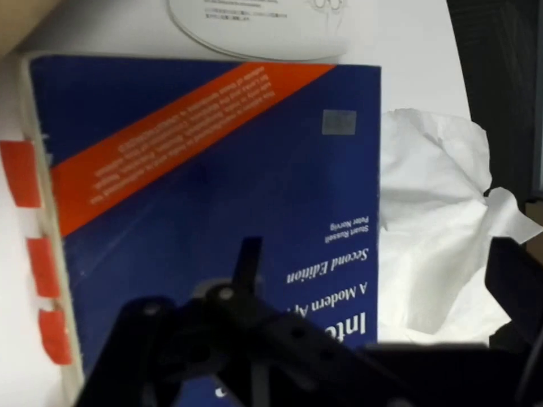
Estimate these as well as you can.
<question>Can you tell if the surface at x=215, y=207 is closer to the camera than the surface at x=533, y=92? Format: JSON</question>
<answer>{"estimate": true}</answer>
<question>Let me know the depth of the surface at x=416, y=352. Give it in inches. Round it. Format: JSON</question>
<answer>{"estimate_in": 4}</answer>
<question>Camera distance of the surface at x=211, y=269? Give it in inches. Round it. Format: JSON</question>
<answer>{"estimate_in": 8}</answer>
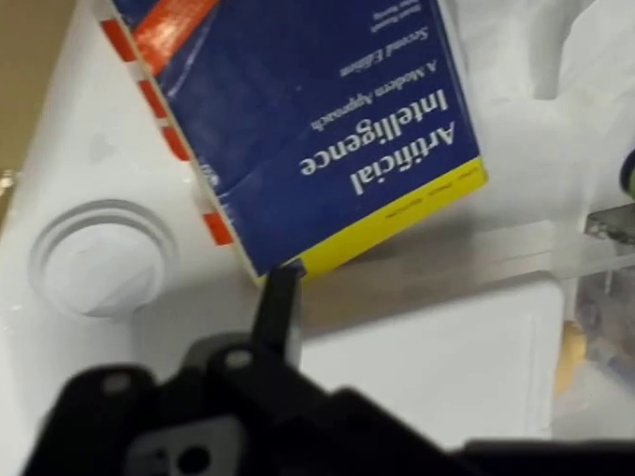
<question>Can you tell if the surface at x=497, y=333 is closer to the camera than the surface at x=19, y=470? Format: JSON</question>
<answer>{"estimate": true}</answer>
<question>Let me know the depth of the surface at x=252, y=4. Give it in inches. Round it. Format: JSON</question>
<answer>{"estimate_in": 15}</answer>
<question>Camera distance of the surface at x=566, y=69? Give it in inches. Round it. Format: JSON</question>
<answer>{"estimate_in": 18}</answer>
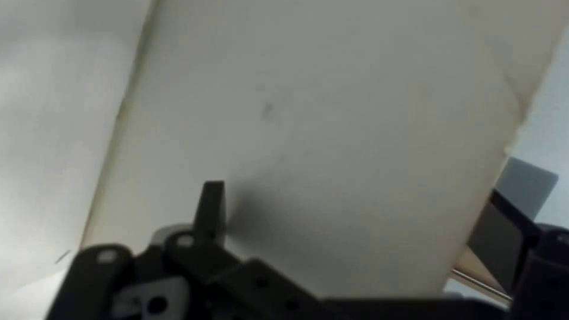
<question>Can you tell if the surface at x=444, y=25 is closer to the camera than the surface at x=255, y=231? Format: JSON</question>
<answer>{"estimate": true}</answer>
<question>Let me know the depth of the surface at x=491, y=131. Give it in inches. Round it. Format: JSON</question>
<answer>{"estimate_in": 5}</answer>
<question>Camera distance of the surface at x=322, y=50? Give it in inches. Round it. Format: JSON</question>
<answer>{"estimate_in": 6}</answer>
